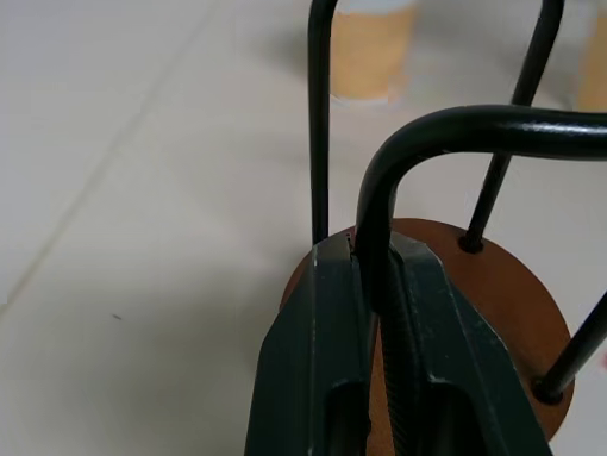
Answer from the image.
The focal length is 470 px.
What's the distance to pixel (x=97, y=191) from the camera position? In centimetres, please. I'd say 26.9cm.
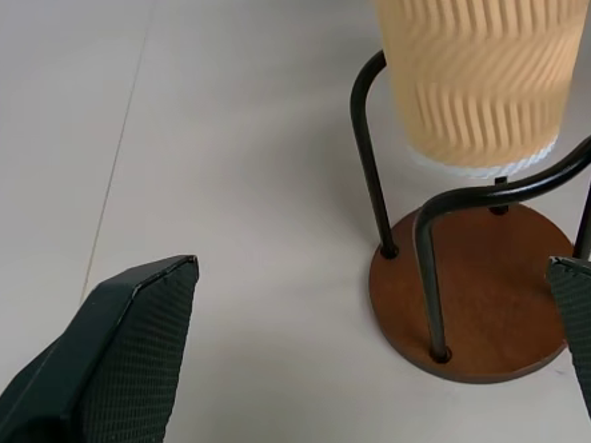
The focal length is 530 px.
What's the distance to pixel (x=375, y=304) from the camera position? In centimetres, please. I'd say 26.8cm.
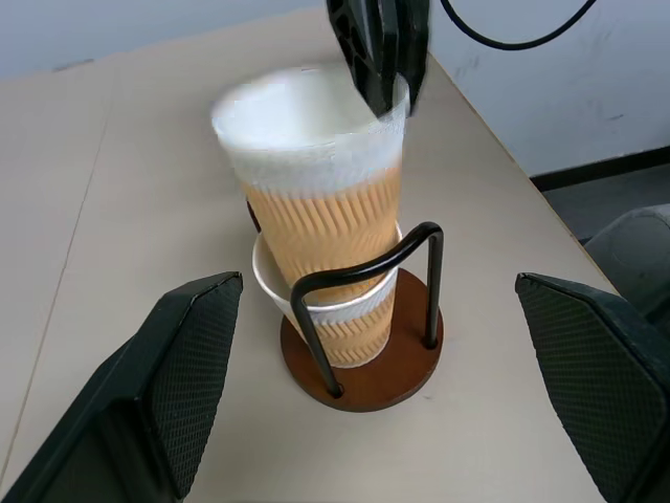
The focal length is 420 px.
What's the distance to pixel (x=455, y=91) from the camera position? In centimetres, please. I'd say 43.1cm.
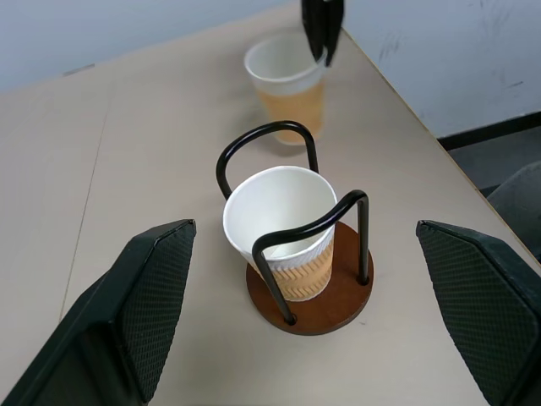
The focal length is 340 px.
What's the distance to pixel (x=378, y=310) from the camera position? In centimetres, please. I'd say 25.6cm.
